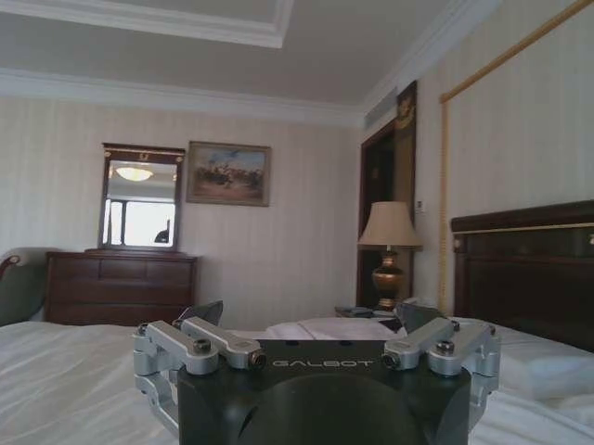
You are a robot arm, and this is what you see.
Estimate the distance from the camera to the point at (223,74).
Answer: about 3.14 m
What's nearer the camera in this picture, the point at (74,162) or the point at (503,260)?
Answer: the point at (503,260)
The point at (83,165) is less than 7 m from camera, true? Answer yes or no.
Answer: yes
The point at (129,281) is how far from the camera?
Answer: about 2.88 m
